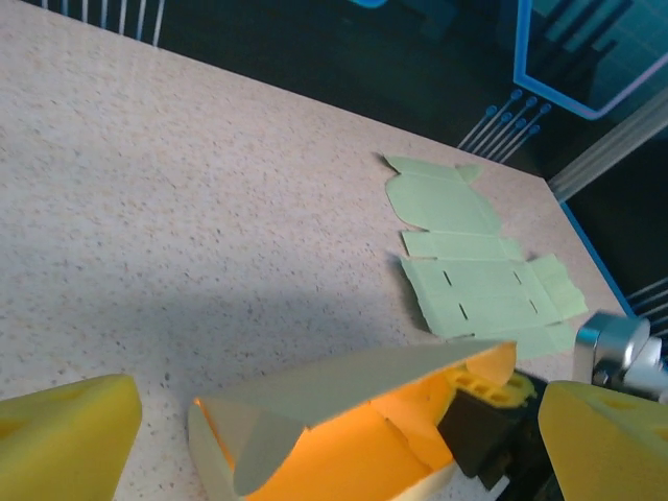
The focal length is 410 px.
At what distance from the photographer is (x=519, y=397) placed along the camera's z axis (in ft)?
0.770

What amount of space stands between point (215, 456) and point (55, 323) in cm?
14.6

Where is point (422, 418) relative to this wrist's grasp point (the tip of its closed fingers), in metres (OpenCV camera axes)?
(0.060, 0.083, 0.190)

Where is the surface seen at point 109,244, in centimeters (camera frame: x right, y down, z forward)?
(-17.9, -0.4, 32.2)

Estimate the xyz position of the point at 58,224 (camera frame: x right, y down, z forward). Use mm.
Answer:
(-213, -19, 311)

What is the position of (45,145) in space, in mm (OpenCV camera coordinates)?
(-247, -89, 344)

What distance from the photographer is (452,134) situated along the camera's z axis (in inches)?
27.21

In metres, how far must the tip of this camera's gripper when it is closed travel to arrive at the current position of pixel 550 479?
0.173

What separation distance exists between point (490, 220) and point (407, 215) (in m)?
0.172

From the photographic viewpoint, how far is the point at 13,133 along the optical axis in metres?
0.337

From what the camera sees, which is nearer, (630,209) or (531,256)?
(531,256)

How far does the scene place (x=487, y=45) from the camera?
1.858 feet

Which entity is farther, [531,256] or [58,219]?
[531,256]

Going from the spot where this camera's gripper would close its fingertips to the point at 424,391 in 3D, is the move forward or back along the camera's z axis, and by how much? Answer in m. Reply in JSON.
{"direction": "forward", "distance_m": 0.181}

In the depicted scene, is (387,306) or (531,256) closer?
(387,306)

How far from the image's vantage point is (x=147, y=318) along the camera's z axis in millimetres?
303

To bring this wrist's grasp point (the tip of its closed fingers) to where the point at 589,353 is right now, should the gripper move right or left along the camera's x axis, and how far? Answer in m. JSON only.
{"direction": "right", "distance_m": 0.118}

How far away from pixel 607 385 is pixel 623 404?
0.133 meters

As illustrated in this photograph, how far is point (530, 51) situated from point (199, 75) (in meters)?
0.466

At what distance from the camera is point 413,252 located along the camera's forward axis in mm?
494

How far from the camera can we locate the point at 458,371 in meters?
0.262

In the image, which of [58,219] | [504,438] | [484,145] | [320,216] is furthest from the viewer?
[484,145]

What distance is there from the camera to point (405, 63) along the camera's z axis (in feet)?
1.864

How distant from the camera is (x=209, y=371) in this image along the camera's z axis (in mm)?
303

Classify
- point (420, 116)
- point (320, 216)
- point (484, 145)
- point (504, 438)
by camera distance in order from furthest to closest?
1. point (484, 145)
2. point (420, 116)
3. point (320, 216)
4. point (504, 438)

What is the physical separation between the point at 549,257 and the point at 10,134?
657mm

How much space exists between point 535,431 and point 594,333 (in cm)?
6.3
